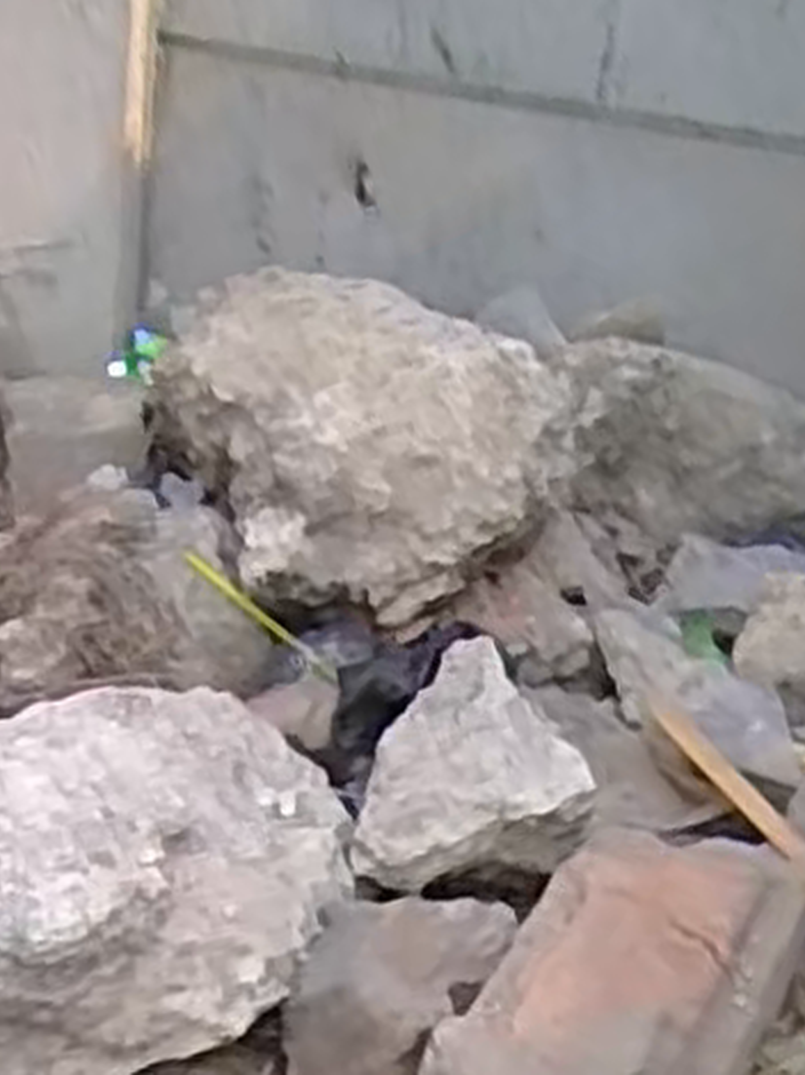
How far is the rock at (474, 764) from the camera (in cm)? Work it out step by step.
Endpoints: (479, 635), (479, 871)
Real size: about 17.1 cm
Apparent size = 871 - 635 = 236 px
Focal length: about 1550 px
Distance = focal length * real size / apparent size = 1550 * 17.1 / 236 = 112.3 cm
